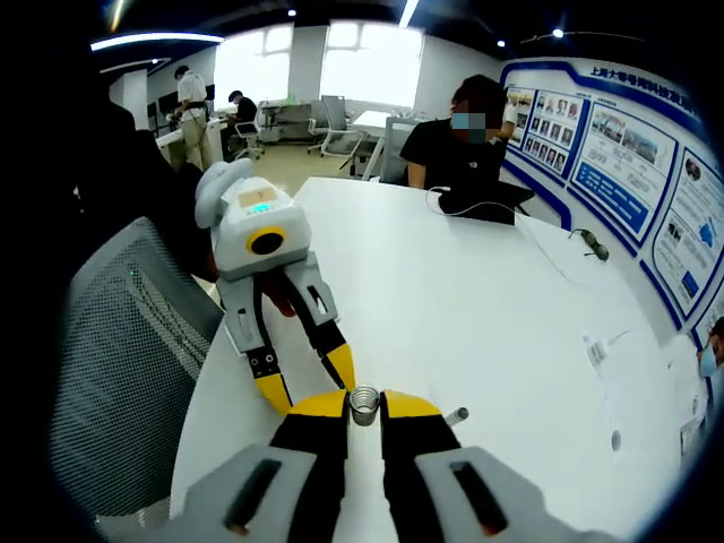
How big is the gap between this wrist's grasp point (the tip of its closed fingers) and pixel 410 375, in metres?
0.13

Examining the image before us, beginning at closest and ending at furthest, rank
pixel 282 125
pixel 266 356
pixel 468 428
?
pixel 266 356
pixel 468 428
pixel 282 125

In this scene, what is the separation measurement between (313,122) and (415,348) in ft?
11.91

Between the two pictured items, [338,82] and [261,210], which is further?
[338,82]

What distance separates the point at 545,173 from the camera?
2081 mm

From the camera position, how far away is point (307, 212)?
0.46 meters

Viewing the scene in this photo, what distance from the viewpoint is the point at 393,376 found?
23.7 centimetres

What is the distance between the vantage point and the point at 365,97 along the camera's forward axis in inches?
126.79

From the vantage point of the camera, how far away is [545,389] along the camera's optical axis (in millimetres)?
225

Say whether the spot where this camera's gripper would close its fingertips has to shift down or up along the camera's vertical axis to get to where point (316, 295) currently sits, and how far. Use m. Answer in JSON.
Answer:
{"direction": "up", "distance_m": 0.049}

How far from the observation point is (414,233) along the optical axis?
0.44 meters

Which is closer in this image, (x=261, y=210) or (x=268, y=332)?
(x=261, y=210)

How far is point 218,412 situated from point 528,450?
0.34 meters

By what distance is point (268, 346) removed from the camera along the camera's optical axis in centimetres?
16.4

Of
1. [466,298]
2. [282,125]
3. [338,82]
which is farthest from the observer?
[282,125]

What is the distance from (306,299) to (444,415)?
17.9 centimetres

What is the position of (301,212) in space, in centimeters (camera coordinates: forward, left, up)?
(14.8, 4.2, 4.5)

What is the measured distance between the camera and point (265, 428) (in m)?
0.18

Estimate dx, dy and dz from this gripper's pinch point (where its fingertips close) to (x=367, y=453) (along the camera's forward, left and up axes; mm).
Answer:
(50, 3, -95)

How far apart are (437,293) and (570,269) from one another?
44.2cm

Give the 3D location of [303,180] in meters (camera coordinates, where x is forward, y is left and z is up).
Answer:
(2.460, 0.695, 1.120)

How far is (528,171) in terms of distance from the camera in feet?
7.93

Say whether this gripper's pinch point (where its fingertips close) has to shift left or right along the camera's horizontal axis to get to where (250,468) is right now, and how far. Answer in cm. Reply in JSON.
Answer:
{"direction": "left", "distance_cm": 3.5}

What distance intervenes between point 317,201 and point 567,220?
8.711ft

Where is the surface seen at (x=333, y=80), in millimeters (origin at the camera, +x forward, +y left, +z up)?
(3000, 554, 3402)

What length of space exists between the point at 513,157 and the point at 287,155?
3457 mm
